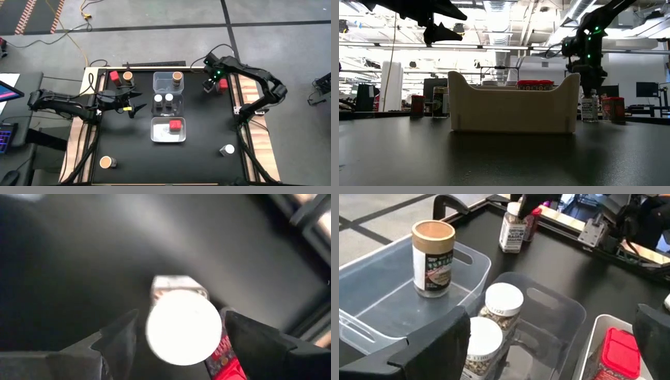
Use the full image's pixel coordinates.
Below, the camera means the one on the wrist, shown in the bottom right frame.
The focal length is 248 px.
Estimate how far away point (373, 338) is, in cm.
28.5
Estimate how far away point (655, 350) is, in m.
0.09
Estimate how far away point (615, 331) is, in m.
0.34
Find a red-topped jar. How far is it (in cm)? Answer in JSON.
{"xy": [613, 364], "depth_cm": 30.3}
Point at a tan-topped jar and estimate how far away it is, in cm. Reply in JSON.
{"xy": [432, 257], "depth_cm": 36.3}
